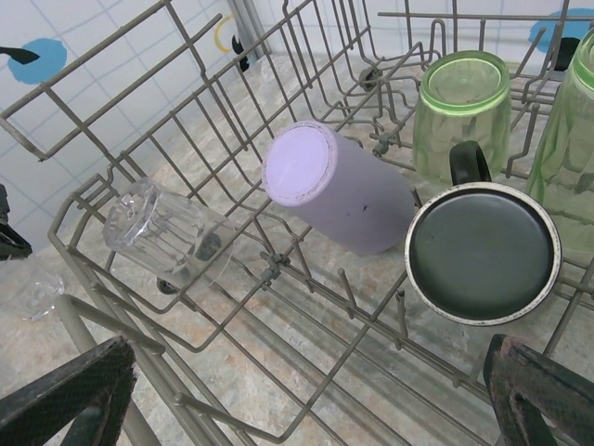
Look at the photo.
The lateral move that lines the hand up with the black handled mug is 10 centimetres to the right.
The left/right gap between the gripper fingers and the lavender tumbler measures 3 centimetres to the right.
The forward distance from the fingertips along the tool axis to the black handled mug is 10 centimetres.
